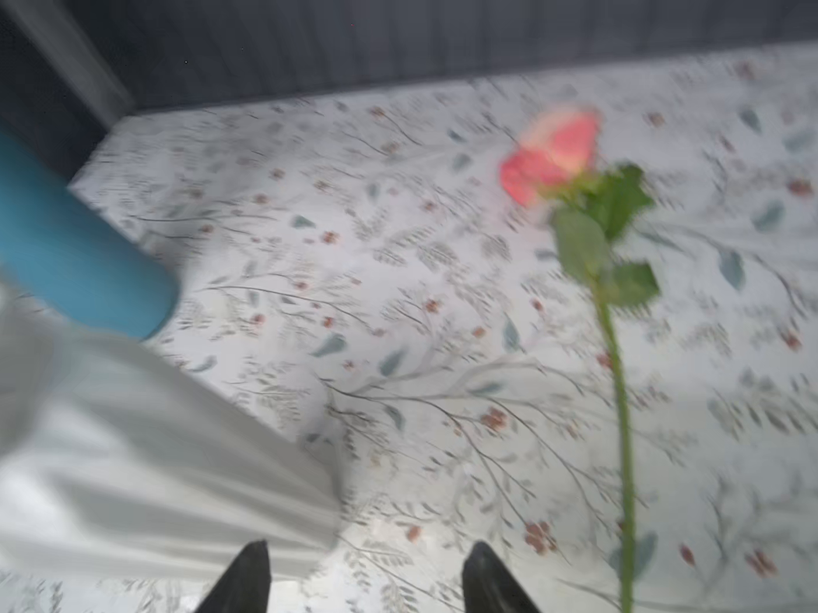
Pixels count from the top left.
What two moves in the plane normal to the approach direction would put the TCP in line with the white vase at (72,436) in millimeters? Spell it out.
eighty-one millimetres left, sixteen millimetres up
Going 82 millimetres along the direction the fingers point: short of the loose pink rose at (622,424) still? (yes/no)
yes
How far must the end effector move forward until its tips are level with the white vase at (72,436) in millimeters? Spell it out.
twenty-six millimetres
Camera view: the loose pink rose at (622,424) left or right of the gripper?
right
